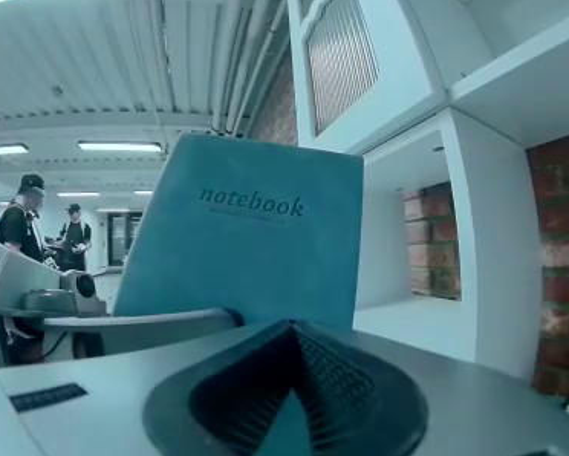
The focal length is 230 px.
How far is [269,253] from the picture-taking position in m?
0.124

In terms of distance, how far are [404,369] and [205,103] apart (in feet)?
10.242

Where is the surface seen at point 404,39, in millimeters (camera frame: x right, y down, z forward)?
(115, -183, 166)

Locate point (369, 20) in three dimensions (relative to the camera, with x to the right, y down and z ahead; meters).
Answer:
(0.101, -0.251, 0.207)

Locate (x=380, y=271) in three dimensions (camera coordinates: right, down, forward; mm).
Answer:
(192, 90, 442)

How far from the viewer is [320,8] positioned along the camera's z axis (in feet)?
1.046

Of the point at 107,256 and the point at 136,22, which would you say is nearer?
the point at 136,22

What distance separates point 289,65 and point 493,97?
5.097 feet

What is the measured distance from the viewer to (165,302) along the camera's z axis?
0.384 feet

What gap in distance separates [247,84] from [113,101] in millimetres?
1817

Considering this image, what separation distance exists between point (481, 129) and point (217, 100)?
2321mm

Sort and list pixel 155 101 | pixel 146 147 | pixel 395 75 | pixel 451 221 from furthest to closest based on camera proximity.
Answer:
pixel 146 147 → pixel 155 101 → pixel 451 221 → pixel 395 75

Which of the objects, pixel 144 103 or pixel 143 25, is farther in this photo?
pixel 144 103

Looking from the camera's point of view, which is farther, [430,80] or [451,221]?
[451,221]

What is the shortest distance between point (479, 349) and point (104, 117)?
11.912 feet

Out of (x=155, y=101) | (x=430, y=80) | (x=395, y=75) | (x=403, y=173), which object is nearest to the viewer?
(x=430, y=80)

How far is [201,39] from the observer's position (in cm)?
158.0

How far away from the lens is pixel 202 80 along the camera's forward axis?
7.007ft

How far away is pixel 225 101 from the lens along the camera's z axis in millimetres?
2137

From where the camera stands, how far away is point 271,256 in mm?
124

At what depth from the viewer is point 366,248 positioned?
0.436 metres

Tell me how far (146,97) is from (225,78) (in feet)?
4.103

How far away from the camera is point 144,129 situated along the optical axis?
2.612 metres
